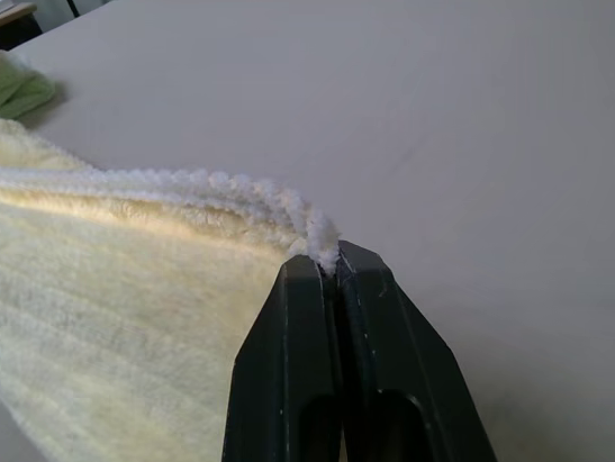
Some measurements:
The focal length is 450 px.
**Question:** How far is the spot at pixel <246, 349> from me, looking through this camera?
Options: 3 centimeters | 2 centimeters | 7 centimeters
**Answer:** 7 centimeters

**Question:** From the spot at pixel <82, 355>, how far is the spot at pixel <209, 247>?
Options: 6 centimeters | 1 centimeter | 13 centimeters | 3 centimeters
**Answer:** 6 centimeters

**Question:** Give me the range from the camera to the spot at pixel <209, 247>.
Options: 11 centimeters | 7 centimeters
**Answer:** 11 centimeters

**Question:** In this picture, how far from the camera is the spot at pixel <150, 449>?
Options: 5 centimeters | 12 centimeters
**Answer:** 12 centimeters

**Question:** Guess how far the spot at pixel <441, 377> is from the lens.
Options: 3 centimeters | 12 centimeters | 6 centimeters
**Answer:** 6 centimeters

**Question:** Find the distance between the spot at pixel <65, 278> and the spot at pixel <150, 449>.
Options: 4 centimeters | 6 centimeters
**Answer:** 6 centimeters

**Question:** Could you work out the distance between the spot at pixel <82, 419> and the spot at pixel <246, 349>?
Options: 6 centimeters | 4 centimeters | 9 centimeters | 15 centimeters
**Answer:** 9 centimeters

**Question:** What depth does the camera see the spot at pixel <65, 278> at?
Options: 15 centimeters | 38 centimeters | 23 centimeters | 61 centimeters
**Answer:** 15 centimeters

